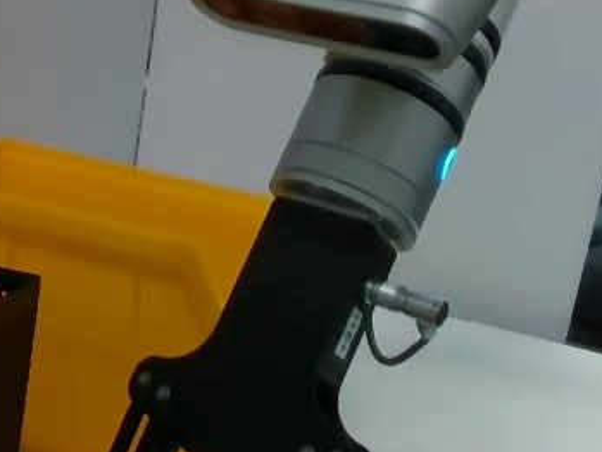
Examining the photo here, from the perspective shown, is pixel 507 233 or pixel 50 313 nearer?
pixel 50 313

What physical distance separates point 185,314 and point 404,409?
0.236 meters

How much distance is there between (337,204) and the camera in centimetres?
33.8

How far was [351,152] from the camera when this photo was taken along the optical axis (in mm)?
337

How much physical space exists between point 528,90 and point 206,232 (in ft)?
1.319

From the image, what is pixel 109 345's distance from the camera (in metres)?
0.458

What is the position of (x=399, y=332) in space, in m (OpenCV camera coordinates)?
(0.075, 0.081, 0.799)

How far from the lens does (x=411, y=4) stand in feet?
0.959

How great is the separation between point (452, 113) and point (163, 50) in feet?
2.084

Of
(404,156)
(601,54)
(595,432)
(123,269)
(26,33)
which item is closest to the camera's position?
(404,156)

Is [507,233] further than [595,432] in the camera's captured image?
Yes

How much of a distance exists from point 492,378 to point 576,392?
6.0 centimetres

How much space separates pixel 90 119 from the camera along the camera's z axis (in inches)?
34.34

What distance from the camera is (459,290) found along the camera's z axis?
3.008ft

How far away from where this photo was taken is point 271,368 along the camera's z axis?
0.328 meters

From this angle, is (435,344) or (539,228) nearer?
(435,344)

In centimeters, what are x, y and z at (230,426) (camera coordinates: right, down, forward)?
(-2.2, 6.3, 32.6)

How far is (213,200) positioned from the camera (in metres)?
0.568

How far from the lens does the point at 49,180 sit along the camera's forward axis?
1.952ft

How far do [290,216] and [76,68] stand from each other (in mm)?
533

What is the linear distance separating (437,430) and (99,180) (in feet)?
0.794

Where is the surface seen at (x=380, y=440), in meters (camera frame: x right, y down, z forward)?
(0.044, 0.120, 0.581)

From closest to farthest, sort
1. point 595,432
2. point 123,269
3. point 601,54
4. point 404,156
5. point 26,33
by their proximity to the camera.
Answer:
point 404,156 < point 123,269 < point 595,432 < point 26,33 < point 601,54
